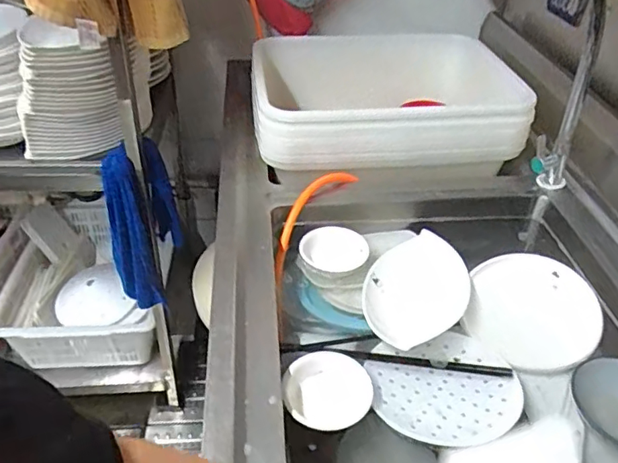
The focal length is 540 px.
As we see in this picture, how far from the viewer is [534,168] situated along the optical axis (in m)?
0.98

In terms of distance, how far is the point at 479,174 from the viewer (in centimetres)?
104.0

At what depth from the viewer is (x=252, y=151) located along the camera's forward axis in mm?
1060

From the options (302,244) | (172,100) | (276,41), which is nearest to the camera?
(302,244)

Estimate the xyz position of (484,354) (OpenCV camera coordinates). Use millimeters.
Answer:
(247, 173, 753)

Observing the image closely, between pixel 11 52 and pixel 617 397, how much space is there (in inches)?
41.60

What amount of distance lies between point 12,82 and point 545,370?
1.00 m

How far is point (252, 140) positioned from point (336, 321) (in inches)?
17.34

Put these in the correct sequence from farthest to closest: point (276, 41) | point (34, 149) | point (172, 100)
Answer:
point (172, 100) > point (276, 41) > point (34, 149)

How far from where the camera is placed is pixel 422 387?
0.71 m

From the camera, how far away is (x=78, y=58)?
2.919 ft

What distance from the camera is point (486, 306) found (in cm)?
81.9

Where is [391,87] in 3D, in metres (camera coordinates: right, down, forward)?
(0.216, -0.374, 1.394)

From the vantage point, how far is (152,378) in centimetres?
144.1

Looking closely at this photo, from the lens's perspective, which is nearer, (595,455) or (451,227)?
(595,455)

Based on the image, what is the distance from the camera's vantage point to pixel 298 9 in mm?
1309

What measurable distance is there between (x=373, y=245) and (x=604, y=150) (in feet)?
1.50

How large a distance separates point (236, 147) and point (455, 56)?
25.28 inches

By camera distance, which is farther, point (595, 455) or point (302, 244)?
point (302, 244)

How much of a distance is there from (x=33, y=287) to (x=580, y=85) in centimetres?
138.3

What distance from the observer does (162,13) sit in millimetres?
903

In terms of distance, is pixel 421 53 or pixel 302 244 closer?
pixel 302 244

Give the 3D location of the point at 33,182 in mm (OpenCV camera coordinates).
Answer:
(-529, -95, 1029)
